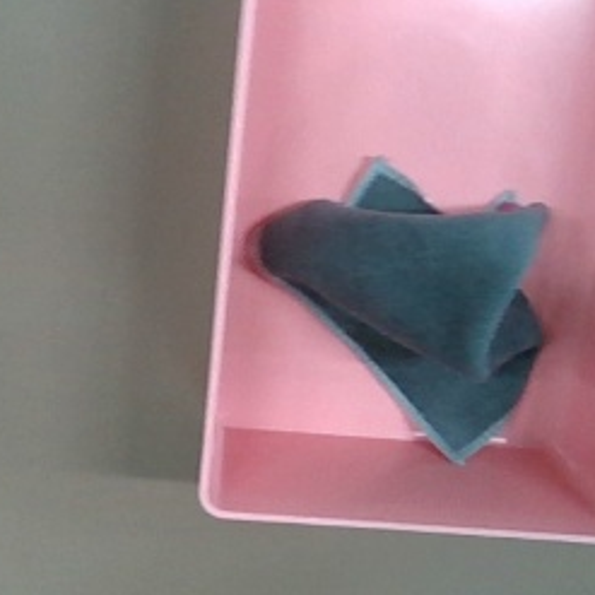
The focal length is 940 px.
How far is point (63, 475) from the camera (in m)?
0.61
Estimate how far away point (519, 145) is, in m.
0.54
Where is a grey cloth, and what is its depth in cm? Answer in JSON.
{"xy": [415, 285], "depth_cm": 49.4}
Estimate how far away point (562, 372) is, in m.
0.58
